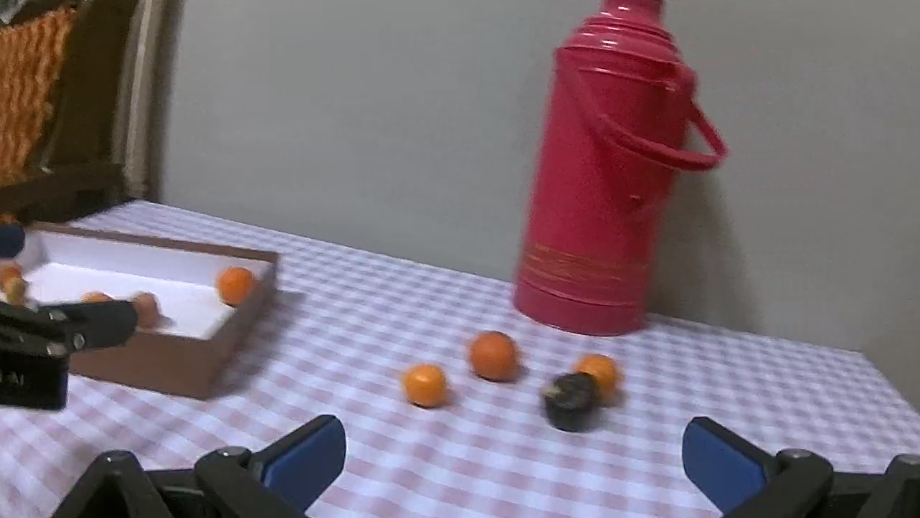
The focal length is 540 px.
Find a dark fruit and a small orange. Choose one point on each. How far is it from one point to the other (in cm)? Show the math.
Dark fruit: at (570, 398), depth ≈ 36.2 cm
Small orange: at (427, 389), depth ≈ 35.9 cm
Offset across the image ≈ 9.9 cm
Depth offset = 36.2 − 35.9 = 0.3 cm
Total distance = √(offset across the image² + depth offset²) = √(9.9² + 0.3²) = 9.9 cm
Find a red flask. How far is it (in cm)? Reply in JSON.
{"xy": [622, 107], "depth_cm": 48.6}
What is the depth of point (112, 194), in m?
0.73
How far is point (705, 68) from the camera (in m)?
0.60
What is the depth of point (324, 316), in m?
0.48
